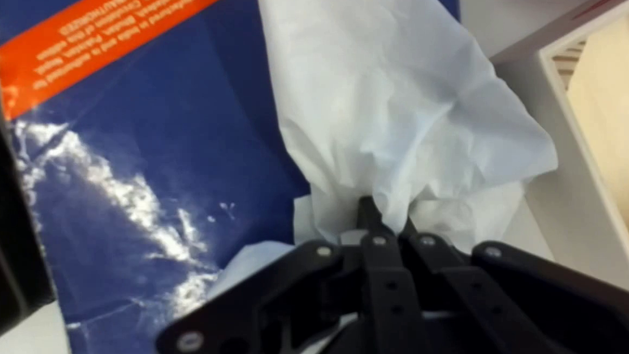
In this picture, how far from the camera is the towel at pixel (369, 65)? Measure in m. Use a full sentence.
In camera coordinates, the towel at pixel (369, 65) has a depth of 0.166 metres.

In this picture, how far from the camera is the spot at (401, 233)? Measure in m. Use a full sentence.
In camera coordinates, the spot at (401, 233) has a depth of 0.139 metres.

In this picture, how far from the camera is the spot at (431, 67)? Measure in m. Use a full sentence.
In camera coordinates, the spot at (431, 67) has a depth of 0.165 metres.

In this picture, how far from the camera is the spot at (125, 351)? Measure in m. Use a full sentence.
In camera coordinates, the spot at (125, 351) has a depth of 0.174 metres.

